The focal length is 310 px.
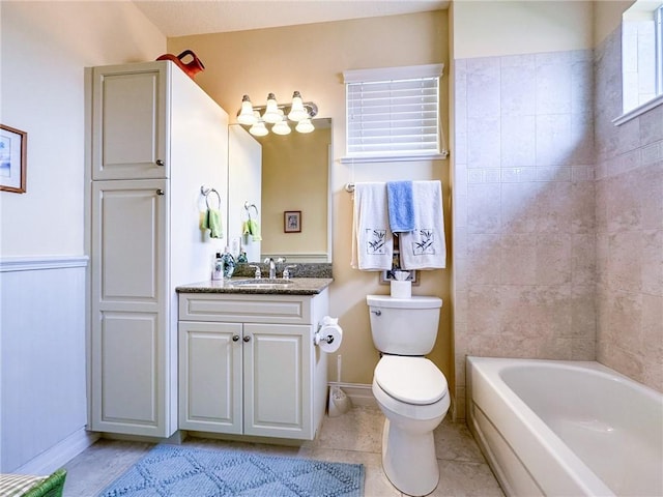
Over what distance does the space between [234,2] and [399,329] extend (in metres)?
2.29

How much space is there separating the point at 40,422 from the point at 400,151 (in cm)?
237

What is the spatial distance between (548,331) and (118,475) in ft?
7.68

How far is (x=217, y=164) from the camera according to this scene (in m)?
2.03

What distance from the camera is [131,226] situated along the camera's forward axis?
1578mm

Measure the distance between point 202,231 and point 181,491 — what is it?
4.24 ft

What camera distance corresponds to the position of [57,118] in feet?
4.80

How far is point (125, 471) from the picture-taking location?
4.71ft

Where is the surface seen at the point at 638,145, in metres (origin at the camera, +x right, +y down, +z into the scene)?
(1.43, -0.48, 1.43)

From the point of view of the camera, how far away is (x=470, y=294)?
1852 mm

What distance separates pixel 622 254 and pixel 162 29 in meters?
3.15

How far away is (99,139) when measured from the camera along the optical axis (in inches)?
62.9

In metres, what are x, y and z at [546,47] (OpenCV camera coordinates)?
(1.26, -1.18, 1.79)

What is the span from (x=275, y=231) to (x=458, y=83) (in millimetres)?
1491

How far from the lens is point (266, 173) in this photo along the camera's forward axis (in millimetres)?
2170

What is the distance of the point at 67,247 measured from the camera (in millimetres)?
1510

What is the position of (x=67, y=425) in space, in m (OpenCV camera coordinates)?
(-1.28, 0.86, 1.49)

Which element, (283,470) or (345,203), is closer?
(283,470)

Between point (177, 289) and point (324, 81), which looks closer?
point (177, 289)

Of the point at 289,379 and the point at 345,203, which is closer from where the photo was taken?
the point at 289,379

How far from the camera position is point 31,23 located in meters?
1.35
